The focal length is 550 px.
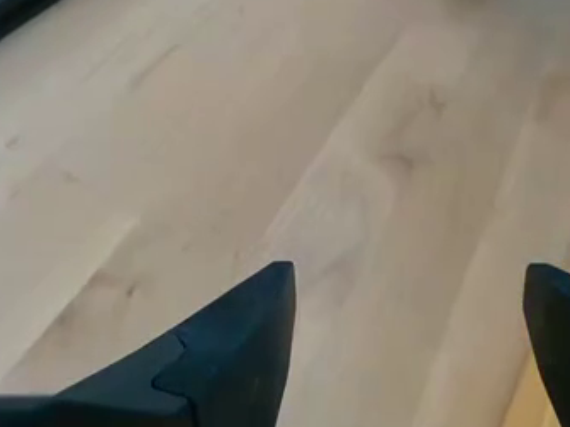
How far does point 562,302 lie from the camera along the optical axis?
0.084 metres

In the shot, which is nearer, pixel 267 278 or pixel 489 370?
pixel 267 278

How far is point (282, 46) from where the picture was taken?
31.6 centimetres

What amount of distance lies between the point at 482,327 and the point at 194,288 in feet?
0.429

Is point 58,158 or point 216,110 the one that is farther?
point 216,110

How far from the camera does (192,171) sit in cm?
26.3

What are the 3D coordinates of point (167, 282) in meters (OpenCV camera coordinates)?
(-0.047, 0.028, 0.234)

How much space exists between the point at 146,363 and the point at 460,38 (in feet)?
1.109

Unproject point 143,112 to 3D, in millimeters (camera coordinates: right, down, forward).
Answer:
(-67, -49, 275)

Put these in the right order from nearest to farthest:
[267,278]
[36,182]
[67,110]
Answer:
1. [267,278]
2. [36,182]
3. [67,110]

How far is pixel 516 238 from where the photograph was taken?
0.276 meters

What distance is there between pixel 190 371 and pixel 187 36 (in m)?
0.268

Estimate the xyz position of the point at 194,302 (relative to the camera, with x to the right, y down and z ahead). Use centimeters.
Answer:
(-3.6, 3.6, 23.2)

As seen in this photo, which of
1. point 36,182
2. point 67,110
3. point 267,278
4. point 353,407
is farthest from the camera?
point 67,110

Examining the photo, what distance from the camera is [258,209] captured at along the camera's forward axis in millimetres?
259

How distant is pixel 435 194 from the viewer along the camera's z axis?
28.1cm

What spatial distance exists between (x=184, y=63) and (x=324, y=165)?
0.092 meters

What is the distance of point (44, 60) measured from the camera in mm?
280

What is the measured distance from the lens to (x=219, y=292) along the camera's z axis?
0.773 ft

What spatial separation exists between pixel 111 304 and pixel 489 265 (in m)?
0.174

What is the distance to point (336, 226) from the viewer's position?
0.261m

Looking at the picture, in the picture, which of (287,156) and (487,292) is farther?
(287,156)
